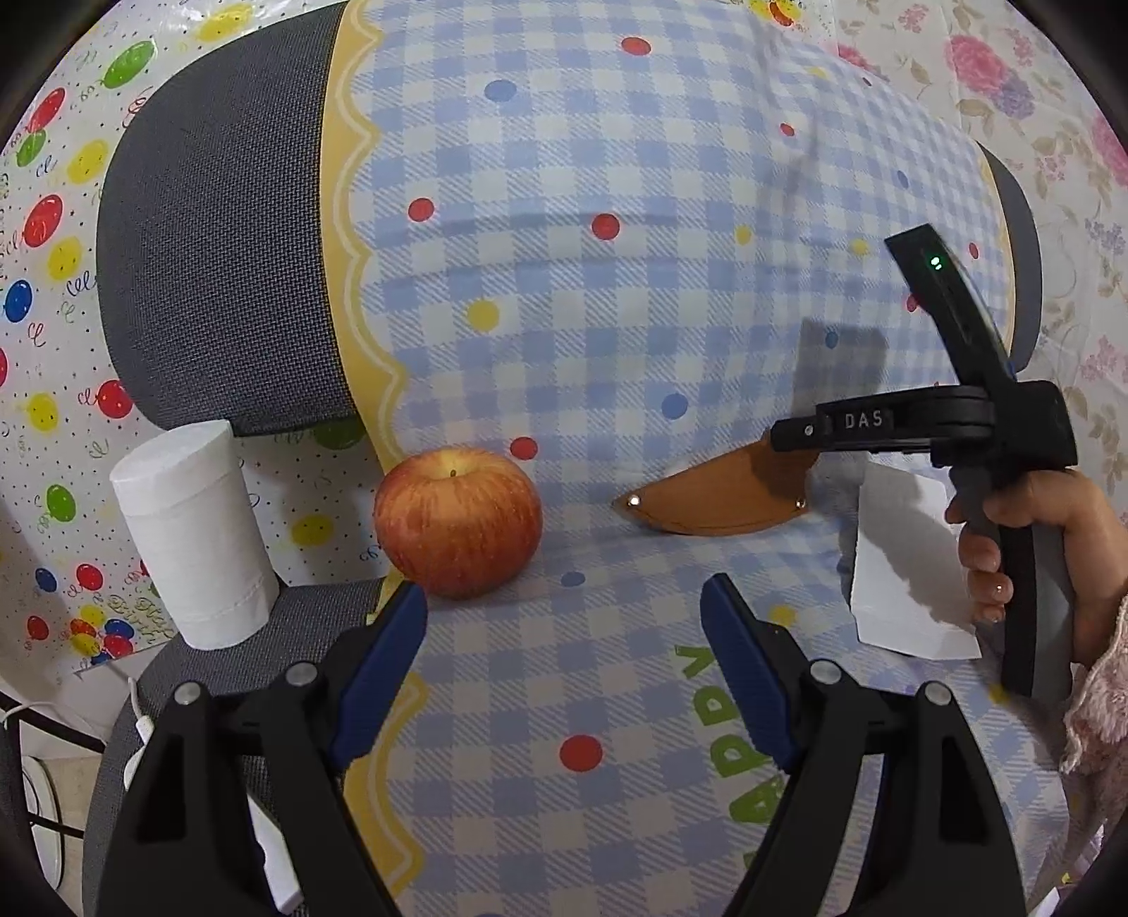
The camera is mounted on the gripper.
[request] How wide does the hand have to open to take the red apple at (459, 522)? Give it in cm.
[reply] 8.0 cm.
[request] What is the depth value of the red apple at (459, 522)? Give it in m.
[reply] 0.181 m.
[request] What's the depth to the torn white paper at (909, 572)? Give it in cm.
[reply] 18.3 cm.
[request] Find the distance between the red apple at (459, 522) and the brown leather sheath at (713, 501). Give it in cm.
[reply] 14.2 cm.
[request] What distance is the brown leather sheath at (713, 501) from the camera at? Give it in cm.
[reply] 23.8 cm.
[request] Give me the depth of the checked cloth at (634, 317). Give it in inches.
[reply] 7.8 in.
